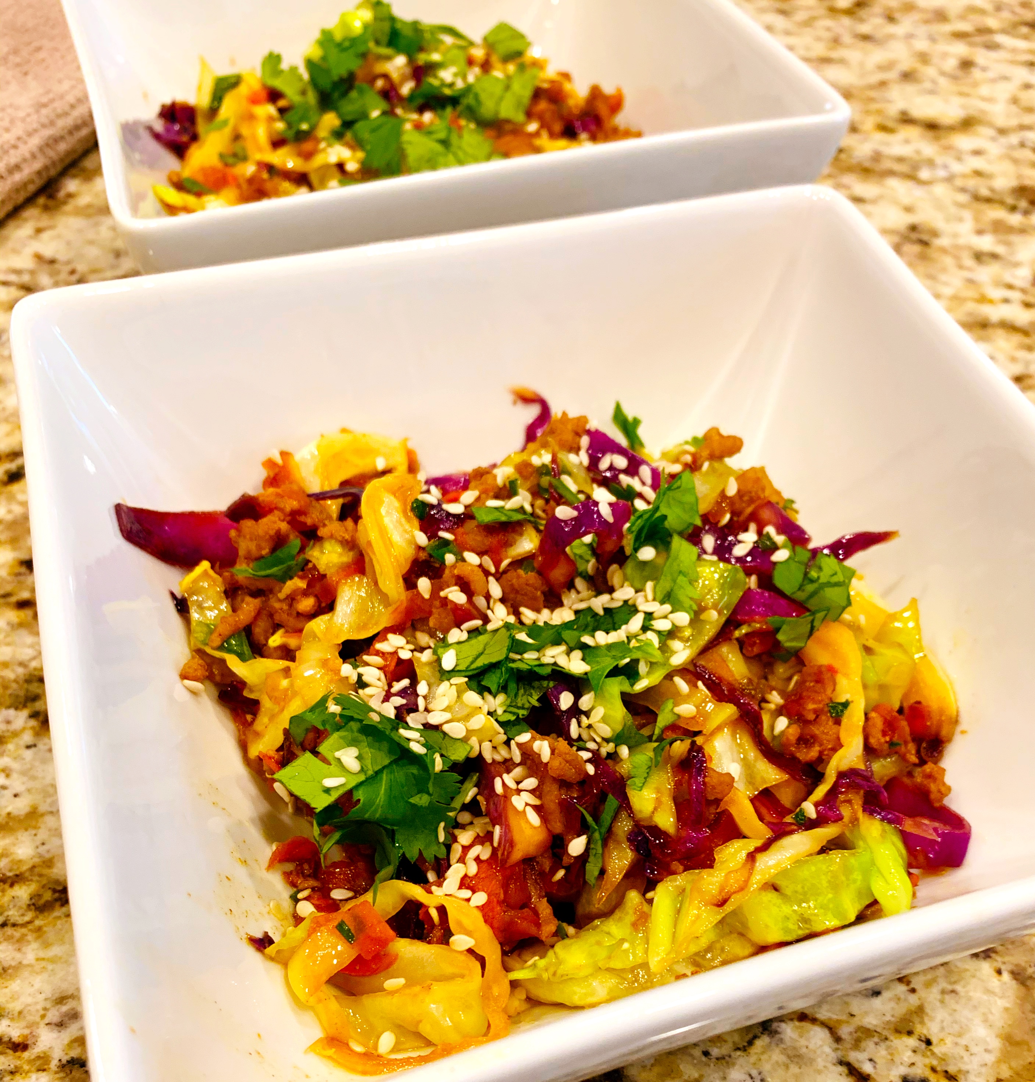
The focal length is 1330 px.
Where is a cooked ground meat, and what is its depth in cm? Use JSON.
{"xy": [811, 739], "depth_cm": 24.0}
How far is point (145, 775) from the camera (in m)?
0.218
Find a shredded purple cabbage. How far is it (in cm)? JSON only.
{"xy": [905, 815], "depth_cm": 24.4}
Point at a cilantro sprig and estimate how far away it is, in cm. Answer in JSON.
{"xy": [810, 593], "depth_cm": 25.5}
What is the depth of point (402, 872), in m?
0.234
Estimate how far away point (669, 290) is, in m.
0.306
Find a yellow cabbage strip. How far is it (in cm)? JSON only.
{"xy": [404, 1011], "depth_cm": 21.6}
